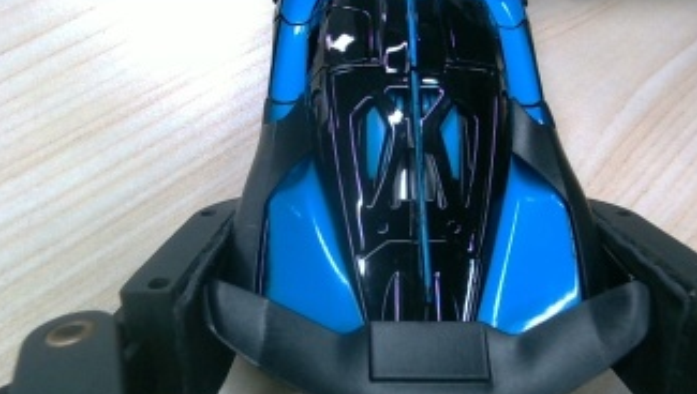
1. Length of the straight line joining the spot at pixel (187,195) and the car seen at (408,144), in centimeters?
6.7
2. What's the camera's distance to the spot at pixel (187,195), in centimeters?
12.0
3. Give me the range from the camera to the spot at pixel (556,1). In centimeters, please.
15.5
